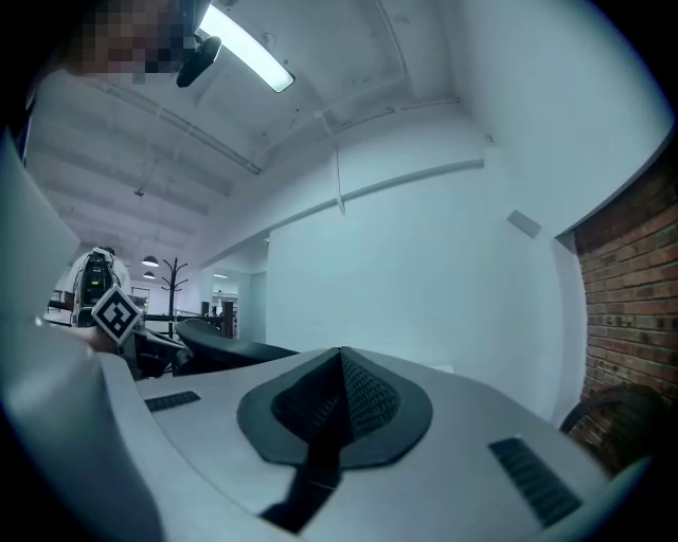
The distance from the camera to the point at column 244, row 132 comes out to 1.67 meters.
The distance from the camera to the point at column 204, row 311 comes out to 2.88 meters.
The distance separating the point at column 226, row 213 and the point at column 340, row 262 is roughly 2.90 meters.
